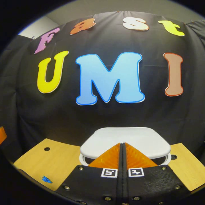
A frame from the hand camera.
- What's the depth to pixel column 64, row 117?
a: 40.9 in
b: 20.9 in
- b
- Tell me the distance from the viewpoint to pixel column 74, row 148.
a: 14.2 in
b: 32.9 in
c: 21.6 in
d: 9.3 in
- c
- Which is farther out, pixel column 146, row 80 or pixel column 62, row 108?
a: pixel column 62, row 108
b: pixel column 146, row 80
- a
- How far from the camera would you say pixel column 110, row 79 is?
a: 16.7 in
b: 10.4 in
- a
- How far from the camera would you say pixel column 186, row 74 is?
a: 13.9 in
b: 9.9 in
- a
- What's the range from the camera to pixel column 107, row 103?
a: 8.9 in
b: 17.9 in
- b
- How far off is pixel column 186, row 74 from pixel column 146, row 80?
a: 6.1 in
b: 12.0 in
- b
